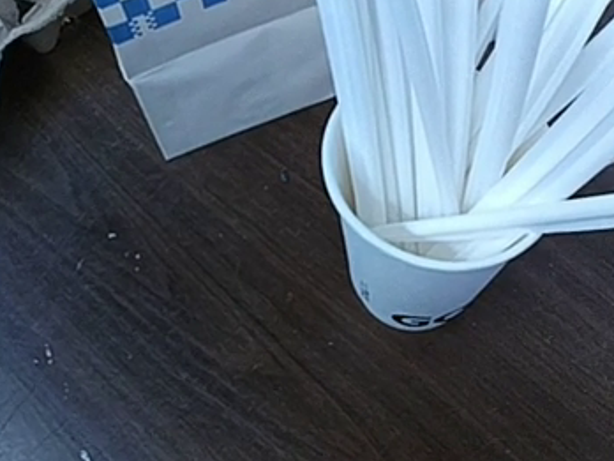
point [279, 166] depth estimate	34.1 cm
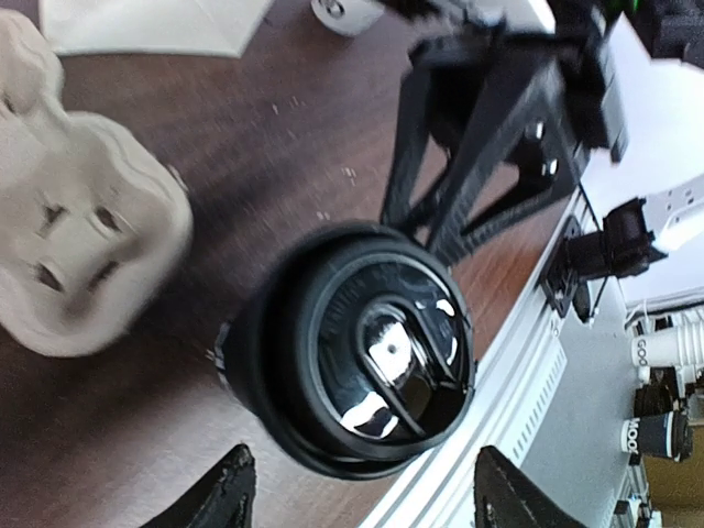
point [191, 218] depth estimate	20.5 cm
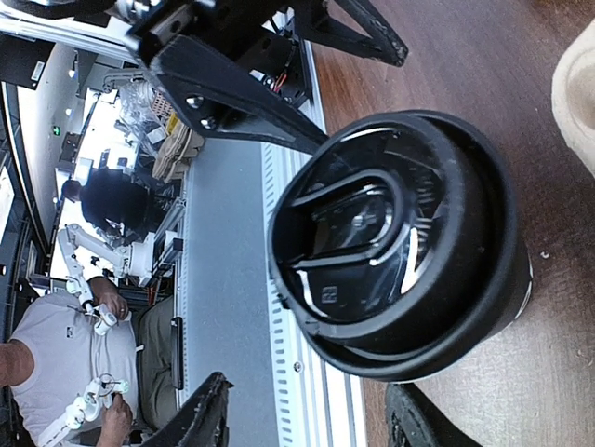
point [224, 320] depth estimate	44.3 cm
